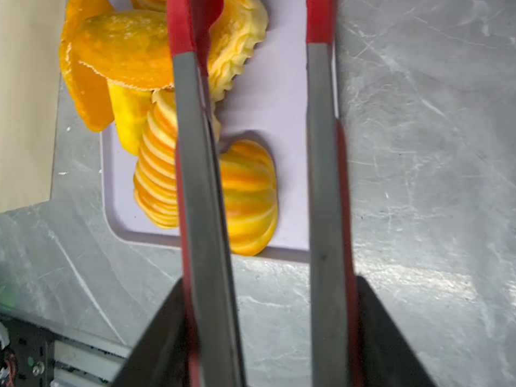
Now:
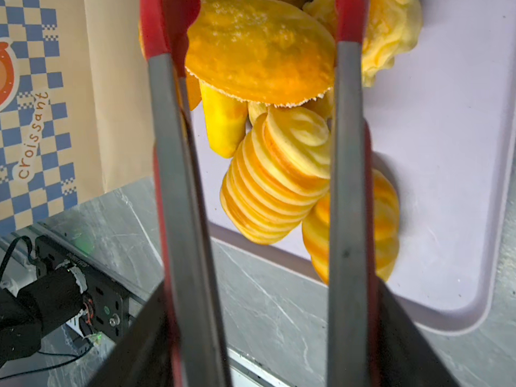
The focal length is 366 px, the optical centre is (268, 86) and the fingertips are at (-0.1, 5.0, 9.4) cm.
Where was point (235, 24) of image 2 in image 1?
[127, 28]
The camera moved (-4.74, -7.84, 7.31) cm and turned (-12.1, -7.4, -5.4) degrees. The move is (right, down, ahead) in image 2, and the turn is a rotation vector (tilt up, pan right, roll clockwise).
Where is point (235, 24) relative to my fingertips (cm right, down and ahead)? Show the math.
Match in image 1: (127, 28)
Lens distortion: small
Corrected for the turn = (127, 28) rotated by (12.1, 7.4, 5.4) degrees = (182, -63)
Parallax in y = -63 - 24 = -87 px
Pixels from centre = -63 - 86 = -149 px
Depth = (focal length * move down - pixels from centre * move ahead) / parallax = (366 * (-7.84) - (-149) * 7.31) / (-87) = (-2869.44 - (-1089.19)) / (-87) = -1780.25 / (-87) = 20.5 cm
Right of the camera ~ -1.9 cm
Down from the camera ~ -3.3 cm
Offset = (right, down, depth) - fingertips = (-1.9, -3.3, 20.5) - (-0.1, 5.0, 9.4) = (-1.8, -8.3, 11.1) cm
Between the fingers? no
